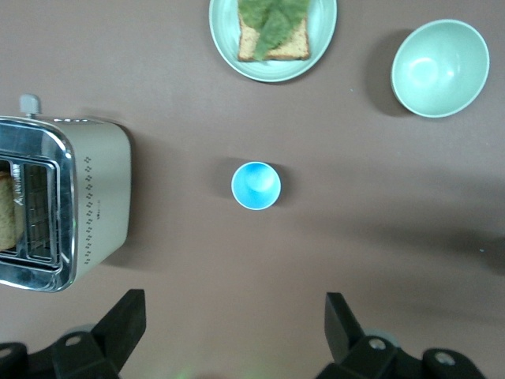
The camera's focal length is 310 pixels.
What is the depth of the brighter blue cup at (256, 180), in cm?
56.2
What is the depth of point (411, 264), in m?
0.57
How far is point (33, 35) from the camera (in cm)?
53.9
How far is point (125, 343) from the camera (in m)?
0.13
